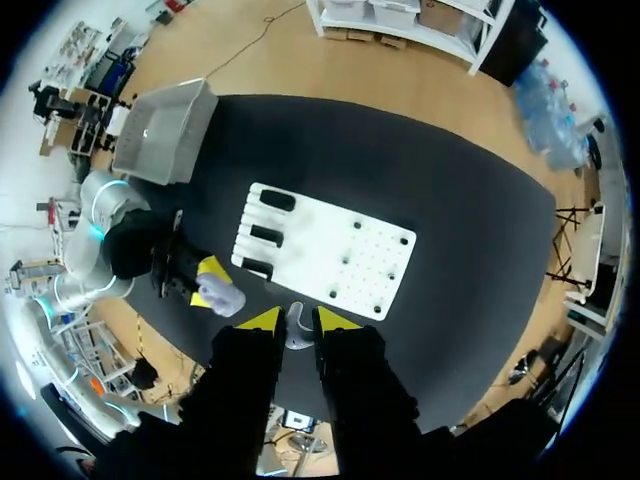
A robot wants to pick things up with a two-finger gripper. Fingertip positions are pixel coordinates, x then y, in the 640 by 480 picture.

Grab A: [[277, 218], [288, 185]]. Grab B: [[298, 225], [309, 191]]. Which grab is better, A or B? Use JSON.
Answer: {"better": "A", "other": "slips"}

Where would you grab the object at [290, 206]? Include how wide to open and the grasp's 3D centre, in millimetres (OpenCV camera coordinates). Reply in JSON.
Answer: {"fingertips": [[277, 214], [285, 187]], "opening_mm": 47, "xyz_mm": [-43, -54, 350]}

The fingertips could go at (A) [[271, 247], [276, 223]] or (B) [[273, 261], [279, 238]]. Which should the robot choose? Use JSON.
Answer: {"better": "A", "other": "finger_hits_object"}

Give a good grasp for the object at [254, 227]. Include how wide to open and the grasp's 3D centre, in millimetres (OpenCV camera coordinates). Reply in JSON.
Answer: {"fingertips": [[268, 246], [275, 223]], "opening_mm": 41, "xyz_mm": [-60, 2, 355]}

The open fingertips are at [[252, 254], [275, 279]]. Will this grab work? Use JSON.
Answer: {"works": false, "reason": "slips"}

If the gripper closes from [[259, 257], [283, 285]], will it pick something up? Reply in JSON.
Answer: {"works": false, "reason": "slips"}

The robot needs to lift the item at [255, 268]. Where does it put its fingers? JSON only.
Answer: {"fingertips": [[258, 275], [264, 255]]}

